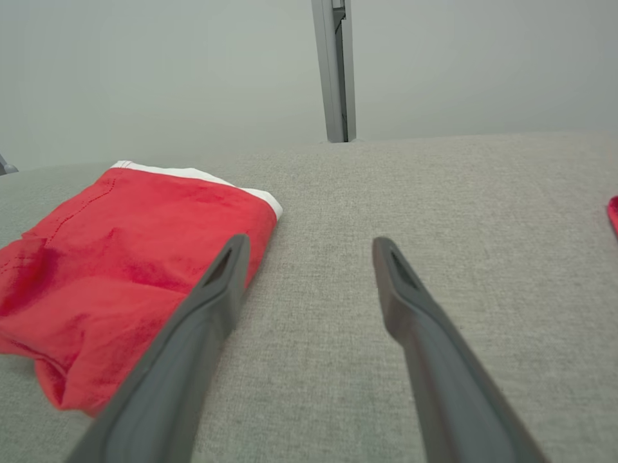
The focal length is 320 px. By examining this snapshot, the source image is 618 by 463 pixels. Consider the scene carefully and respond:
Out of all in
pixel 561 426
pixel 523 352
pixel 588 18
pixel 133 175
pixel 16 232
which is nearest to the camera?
pixel 561 426

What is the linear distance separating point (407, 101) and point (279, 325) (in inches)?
22.53

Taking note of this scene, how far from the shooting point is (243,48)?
605 mm

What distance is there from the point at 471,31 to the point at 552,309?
0.55 metres

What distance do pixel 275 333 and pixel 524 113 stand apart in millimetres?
650

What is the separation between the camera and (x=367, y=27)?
551 millimetres

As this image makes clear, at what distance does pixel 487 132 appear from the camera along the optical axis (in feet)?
2.01

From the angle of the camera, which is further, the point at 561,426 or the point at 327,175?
the point at 327,175

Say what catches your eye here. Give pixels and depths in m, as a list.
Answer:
- garment (117,256): 0.186 m

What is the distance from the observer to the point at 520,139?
1.103 feet

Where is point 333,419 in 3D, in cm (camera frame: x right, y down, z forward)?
(1.1, 8.3, 13.8)

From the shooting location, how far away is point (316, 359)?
160 mm

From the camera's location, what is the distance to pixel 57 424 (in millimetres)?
153

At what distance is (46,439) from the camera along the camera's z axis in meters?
0.15

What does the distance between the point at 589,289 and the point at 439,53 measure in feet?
1.72

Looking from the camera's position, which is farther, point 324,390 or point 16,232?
point 16,232

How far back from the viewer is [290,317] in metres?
0.18

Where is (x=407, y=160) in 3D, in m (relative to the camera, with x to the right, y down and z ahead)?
(0.101, -0.074, 0.322)
